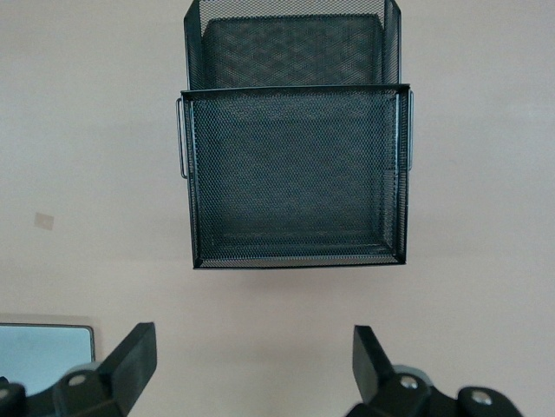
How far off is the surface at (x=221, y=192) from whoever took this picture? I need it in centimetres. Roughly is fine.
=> 52 cm
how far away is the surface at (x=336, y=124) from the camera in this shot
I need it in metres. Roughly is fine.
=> 0.51 m
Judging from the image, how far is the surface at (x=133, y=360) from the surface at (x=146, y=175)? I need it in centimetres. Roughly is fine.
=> 45 cm
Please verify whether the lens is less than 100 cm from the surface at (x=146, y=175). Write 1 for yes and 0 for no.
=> 1
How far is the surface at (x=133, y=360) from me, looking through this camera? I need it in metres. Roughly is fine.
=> 0.13 m
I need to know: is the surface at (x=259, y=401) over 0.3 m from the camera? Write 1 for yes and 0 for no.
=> 1
